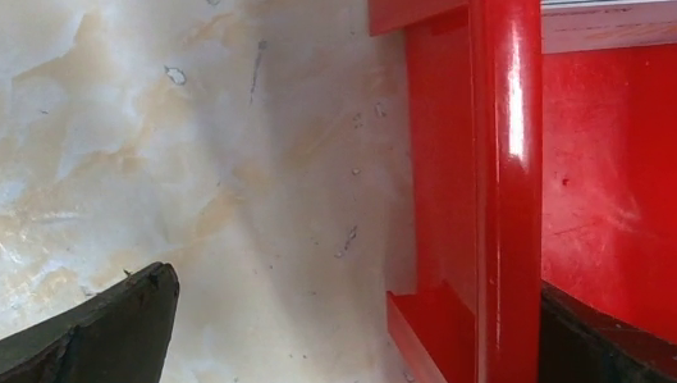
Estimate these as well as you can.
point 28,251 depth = 15 centimetres
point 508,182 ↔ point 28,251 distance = 13 centimetres
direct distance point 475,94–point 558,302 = 5 centimetres
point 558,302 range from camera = 11 centimetres
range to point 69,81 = 15 centimetres
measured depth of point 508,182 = 8 centimetres
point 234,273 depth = 17 centimetres
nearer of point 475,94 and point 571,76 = Point 475,94
